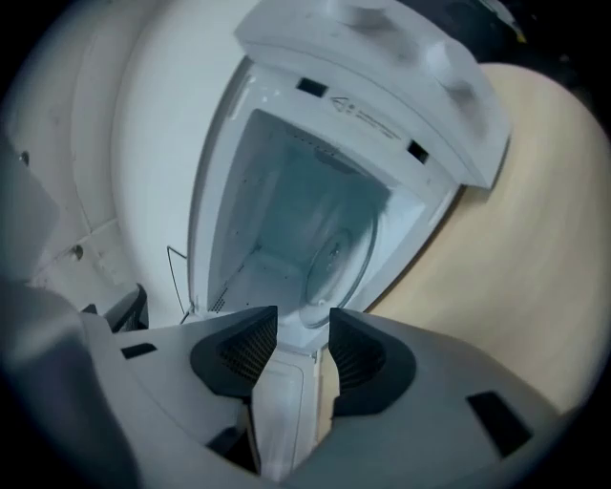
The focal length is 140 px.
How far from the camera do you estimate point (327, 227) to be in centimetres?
40.2

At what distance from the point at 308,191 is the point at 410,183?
0.908 feet

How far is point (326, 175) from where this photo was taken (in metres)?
0.338

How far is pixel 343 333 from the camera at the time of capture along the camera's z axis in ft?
0.249

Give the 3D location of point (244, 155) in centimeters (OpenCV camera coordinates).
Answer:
(-5.8, -8.0, 11.7)

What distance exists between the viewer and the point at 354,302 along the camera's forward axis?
0.580 feet

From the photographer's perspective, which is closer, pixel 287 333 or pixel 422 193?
pixel 422 193

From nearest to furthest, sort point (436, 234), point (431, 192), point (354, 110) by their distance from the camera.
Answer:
point (354, 110) < point (431, 192) < point (436, 234)

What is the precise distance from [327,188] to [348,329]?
1.111ft

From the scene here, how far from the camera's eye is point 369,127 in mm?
89

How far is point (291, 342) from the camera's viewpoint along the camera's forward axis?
0.228m

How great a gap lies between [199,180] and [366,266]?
216 mm

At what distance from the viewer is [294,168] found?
0.334 metres

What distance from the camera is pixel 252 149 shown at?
4.88 inches

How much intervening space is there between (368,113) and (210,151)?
13.3cm

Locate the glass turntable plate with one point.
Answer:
(334, 264)

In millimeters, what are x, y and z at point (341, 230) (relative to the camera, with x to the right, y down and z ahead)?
(83, -25, 342)

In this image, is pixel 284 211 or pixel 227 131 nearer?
pixel 227 131
